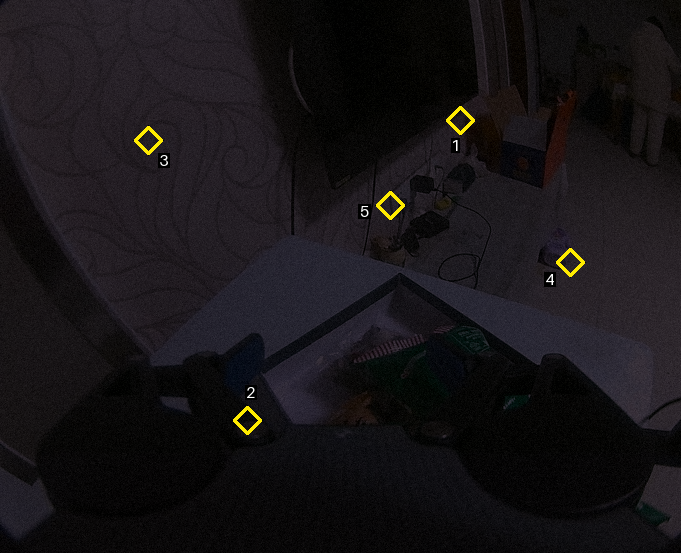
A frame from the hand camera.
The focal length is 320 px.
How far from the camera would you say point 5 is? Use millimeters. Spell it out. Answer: nine hundred seventeen millimetres
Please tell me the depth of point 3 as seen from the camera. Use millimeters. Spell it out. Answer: three hundred seventy-three millimetres
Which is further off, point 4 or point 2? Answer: point 4
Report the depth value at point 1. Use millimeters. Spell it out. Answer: one thousand one hundred seventy-six millimetres
